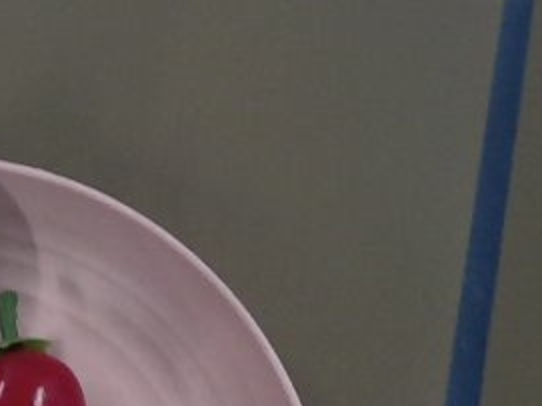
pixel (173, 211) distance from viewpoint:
288 mm
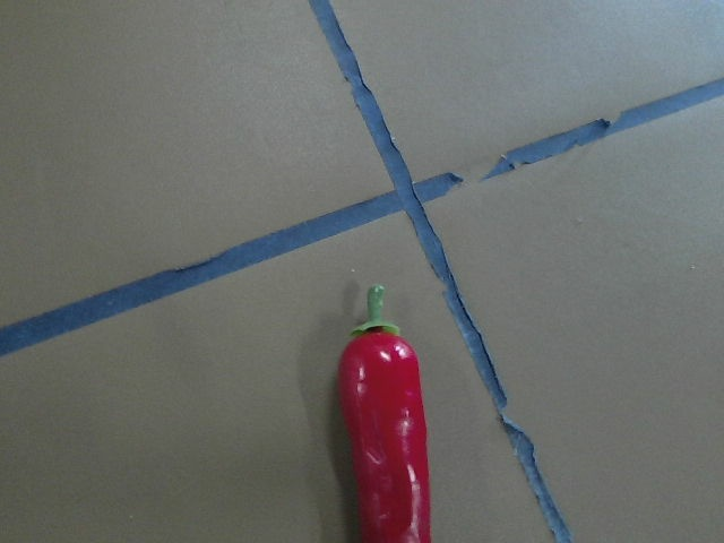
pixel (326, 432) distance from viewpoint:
215 mm
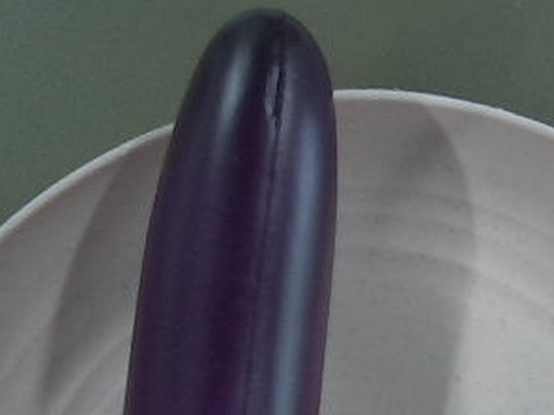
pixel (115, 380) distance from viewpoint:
209 mm
